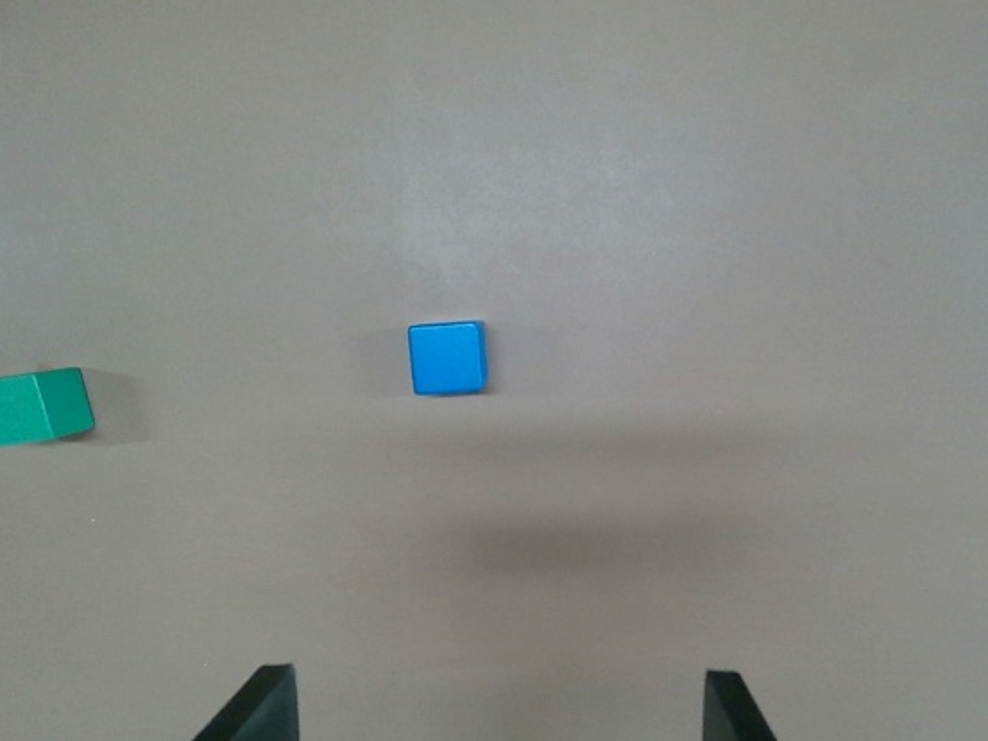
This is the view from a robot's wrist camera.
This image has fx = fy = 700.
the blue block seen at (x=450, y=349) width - 2 inches.
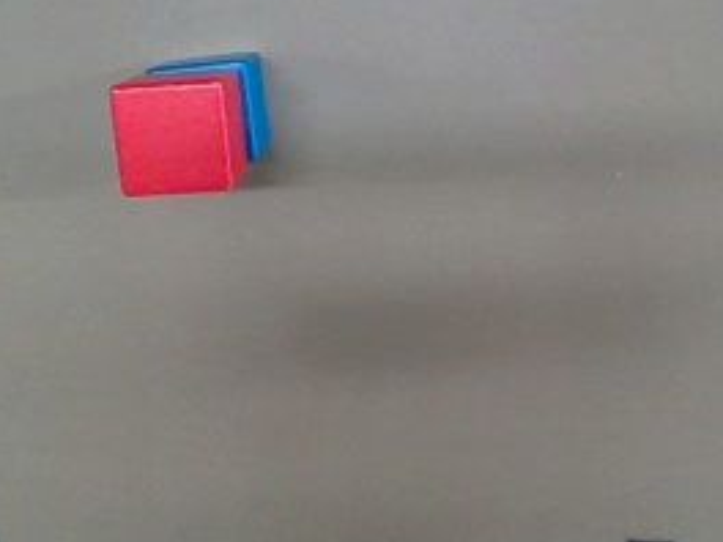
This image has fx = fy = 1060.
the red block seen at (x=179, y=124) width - 2 inches.
